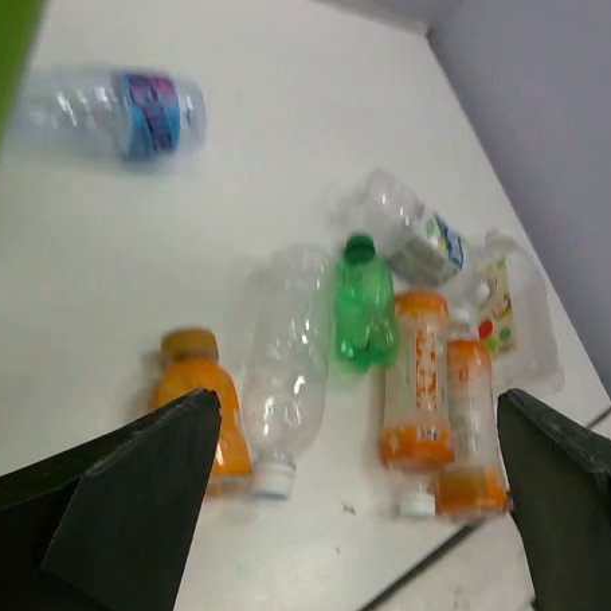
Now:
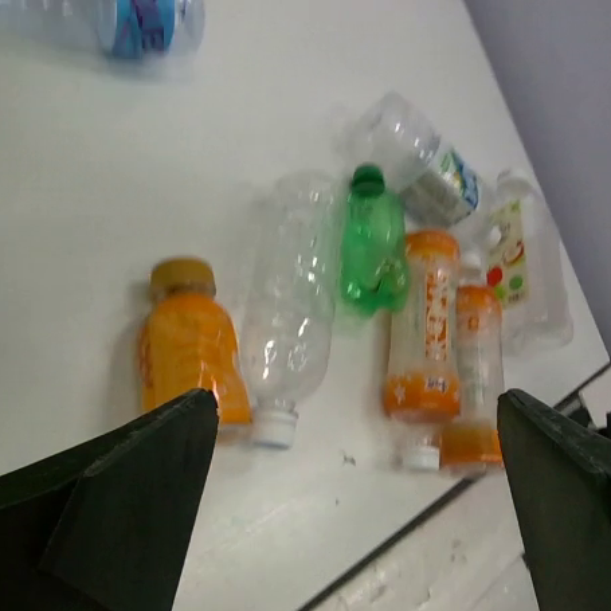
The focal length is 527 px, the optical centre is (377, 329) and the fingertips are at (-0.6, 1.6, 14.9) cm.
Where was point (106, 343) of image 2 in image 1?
[122, 405]
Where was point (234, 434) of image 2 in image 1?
[235, 486]
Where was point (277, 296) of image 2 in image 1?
[276, 357]
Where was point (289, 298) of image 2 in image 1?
[286, 359]
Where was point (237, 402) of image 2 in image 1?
[237, 454]
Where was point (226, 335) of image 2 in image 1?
[227, 395]
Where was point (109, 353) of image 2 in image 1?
[124, 415]
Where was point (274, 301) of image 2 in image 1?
[273, 362]
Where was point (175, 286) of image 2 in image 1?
[182, 353]
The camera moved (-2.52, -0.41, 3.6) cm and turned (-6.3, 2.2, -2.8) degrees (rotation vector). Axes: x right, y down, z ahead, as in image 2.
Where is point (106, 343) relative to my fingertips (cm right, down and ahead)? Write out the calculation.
Same point in image 1: (122, 405)
Lens distortion: small
Without the rotation = (122, 405) rotated by (6.3, -2.2, 2.8) degrees = (97, 334)
Disparity in x = 97 - 106 = -9 px, too small to triangulate
Estimated depth ~ 32.6 cm
Right of the camera ~ -16.9 cm
Down from the camera ~ 0.8 cm
Offset = (right, down, depth) - fingertips = (-16.9, 0.8, 32.6) - (-0.6, 1.6, 14.9) = (-16.3, -0.8, 17.7) cm
Between the fingers? no
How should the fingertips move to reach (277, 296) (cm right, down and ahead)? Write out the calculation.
Same point in image 1: (276, 357)
Lens distortion: small
Without the rotation = (276, 357) rotated by (6.3, -2.2, 2.8) degrees = (255, 293)
Disparity in x = 255 - 277 = -22 px
Pixels from centre = 255 - 377 = -122 px
Depth = (focal length * move right - pixels from centre * move ahead) / disparity = (527 * (-2.52) - (-122) * 3.6) / (-22) = (-1328.04 - (-439.2)) / (-22) = -888.84 / (-22) = 40.4 cm
Right of the camera = (x - centre x) * depth / focal length = (277 - 377) * 40.4 / 527 = -7.7 cm
Down from the camera = (y - centre y) * depth / focal length = (296 - 329) * 40.4 / 527 = -2.5 cm
Offset = (right, down, depth) - fingertips = (-7.7, -2.5, 40.4) - (-0.6, 1.6, 14.9) = (-7.1, -4.1, 25.5) cm
Between the fingers? no
